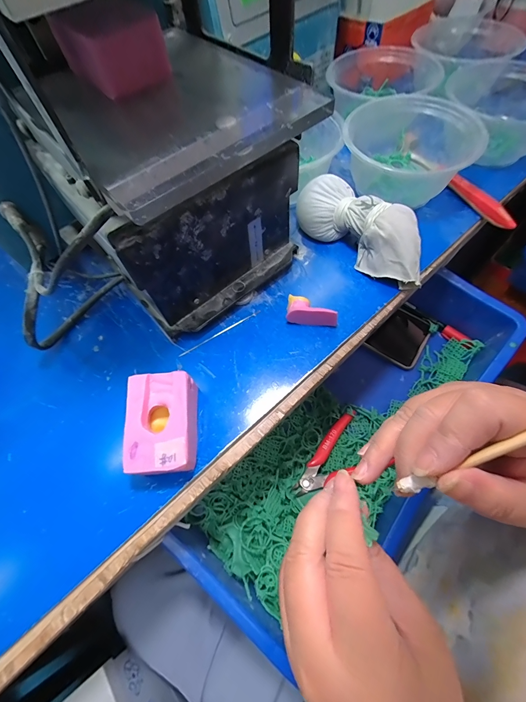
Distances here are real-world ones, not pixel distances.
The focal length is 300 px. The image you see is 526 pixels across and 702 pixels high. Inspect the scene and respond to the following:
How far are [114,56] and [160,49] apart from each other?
0.030 metres

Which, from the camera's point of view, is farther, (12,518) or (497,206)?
(497,206)

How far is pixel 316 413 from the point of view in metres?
0.377

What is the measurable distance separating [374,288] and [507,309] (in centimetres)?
17.9

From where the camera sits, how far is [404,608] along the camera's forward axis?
0.135 m

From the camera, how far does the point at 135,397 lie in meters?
0.222

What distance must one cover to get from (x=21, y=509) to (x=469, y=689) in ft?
1.025

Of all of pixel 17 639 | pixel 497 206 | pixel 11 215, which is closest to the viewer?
pixel 17 639

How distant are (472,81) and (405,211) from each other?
277 millimetres

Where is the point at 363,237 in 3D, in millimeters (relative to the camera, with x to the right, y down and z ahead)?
(96, -108, 286)

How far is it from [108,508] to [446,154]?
0.487 meters

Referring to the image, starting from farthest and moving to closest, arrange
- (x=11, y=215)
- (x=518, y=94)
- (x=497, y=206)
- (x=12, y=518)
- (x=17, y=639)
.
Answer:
(x=518, y=94) > (x=497, y=206) > (x=11, y=215) > (x=12, y=518) > (x=17, y=639)

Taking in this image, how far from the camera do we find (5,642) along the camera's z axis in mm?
189

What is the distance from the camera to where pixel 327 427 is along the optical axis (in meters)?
0.371

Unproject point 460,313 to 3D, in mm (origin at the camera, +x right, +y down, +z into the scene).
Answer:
(259, -49, 392)

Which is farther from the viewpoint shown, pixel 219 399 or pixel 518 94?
pixel 518 94

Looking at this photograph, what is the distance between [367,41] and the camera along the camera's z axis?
1.342 feet

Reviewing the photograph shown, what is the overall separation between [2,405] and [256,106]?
308 millimetres

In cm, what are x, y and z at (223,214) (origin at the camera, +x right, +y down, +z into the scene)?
(-2.9, -10.1, 22.0)

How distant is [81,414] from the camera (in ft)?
0.838

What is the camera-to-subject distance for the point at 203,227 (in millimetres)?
216

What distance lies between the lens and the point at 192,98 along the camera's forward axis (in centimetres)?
18.4

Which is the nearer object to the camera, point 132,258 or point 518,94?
point 132,258
